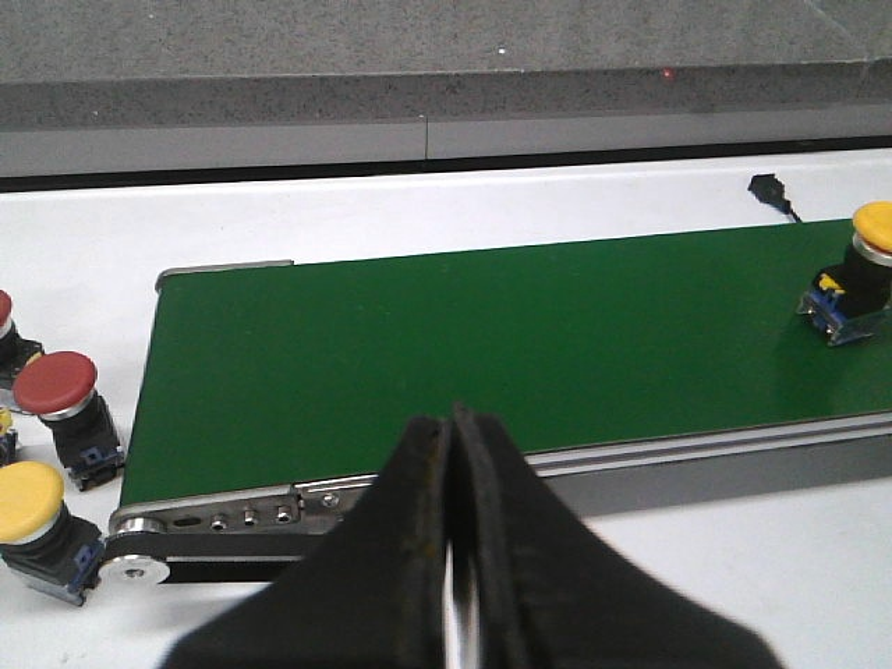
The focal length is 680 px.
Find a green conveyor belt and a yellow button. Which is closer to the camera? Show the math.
Green conveyor belt: at (289, 372), depth ≈ 36.0 cm
Yellow button: at (32, 487), depth ≈ 30.1 cm
Depths: 30.1 < 36.0
Closer to the camera: yellow button
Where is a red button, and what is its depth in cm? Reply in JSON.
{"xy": [57, 382], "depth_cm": 34.3}
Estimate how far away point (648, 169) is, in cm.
62.0
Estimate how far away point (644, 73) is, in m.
0.555
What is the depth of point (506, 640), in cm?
6.5
